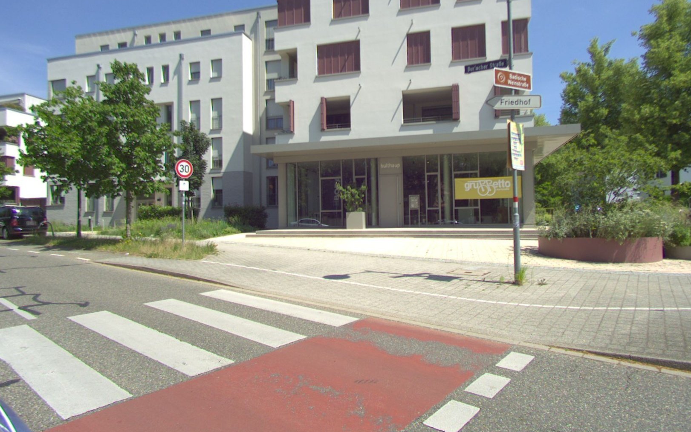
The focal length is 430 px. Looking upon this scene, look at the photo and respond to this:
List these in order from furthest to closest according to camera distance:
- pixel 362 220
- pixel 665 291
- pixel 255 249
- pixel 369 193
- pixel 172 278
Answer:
pixel 369 193, pixel 362 220, pixel 255 249, pixel 172 278, pixel 665 291

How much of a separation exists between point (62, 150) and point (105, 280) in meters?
10.6

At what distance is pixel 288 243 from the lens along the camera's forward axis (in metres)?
17.1

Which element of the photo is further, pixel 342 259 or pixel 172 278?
pixel 342 259

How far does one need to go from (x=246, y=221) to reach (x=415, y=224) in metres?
10.7

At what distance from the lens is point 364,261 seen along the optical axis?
11.6m

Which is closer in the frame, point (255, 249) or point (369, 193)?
point (255, 249)

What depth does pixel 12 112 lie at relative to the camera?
41.2 m

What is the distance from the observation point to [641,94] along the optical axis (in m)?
23.0

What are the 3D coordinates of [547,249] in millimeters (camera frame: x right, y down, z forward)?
(5651, 913, 12015)

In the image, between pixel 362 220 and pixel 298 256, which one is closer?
pixel 298 256

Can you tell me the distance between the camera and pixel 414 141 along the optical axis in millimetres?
19539

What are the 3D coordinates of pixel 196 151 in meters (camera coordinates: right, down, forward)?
(-8.99, -3.76, 25.39)

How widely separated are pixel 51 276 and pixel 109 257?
348cm

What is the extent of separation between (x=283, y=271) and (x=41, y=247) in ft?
44.1

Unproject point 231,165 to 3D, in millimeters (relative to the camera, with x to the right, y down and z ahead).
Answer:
(-8300, -3575, 30766)

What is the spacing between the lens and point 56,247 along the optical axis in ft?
55.6

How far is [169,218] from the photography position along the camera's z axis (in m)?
22.3

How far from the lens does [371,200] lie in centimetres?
2241

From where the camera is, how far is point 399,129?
836 inches

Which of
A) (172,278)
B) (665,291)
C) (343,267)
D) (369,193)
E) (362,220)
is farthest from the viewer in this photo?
(369,193)

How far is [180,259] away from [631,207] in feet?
40.3

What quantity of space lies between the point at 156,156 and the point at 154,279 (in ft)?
28.1
